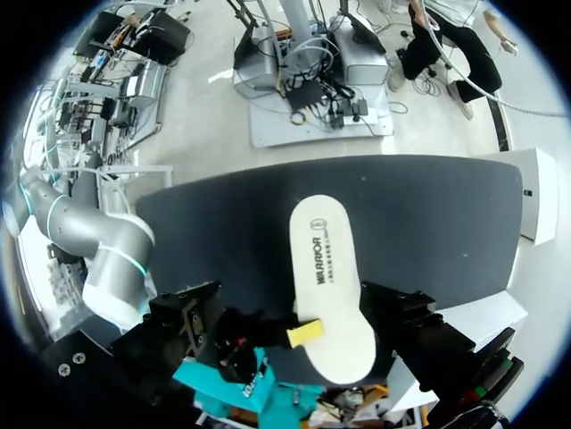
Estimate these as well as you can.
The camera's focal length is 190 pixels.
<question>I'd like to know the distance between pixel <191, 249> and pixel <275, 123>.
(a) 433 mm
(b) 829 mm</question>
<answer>b</answer>
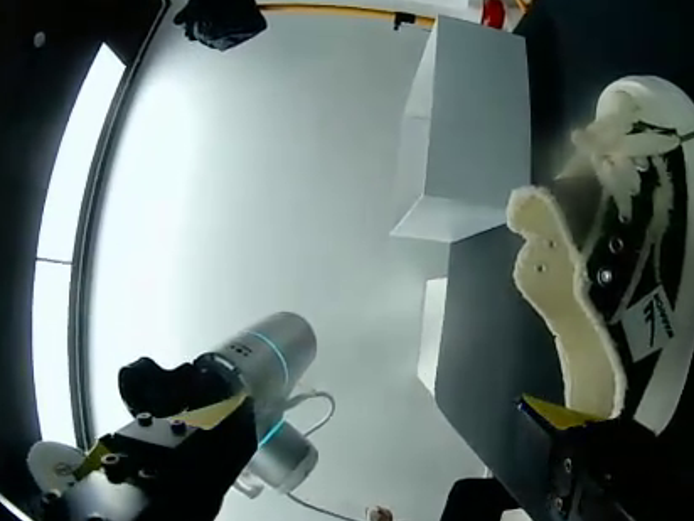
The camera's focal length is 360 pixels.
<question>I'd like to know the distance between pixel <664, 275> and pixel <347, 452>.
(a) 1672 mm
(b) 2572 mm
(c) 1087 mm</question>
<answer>a</answer>
